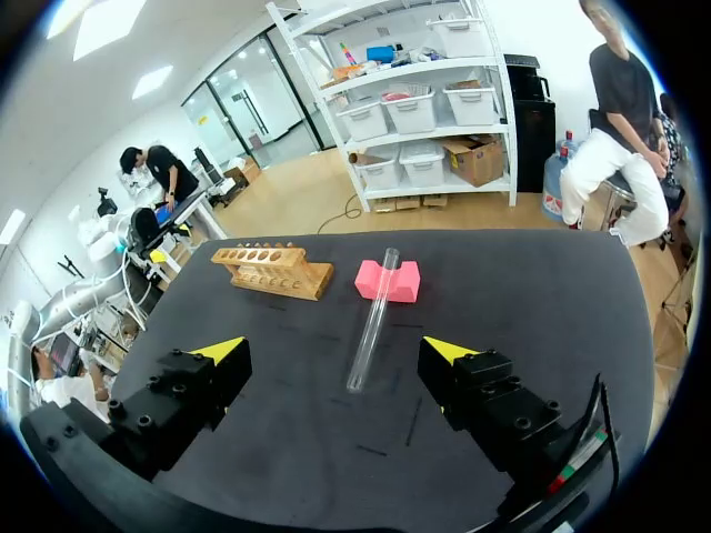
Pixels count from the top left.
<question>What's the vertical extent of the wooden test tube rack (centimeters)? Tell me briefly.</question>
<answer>I'd say 8.5 cm.</answer>
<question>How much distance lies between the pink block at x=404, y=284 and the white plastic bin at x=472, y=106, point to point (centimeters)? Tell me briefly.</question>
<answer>It's about 124.7 cm.</answer>
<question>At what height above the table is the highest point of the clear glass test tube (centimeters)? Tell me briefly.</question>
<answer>Its top is 3.5 cm up.</answer>
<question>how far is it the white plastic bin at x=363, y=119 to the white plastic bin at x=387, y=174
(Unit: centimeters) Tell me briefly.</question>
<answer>My estimate is 44.0 cm.</answer>
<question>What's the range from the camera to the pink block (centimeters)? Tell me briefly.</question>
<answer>I'd estimate 28.3 cm.</answer>
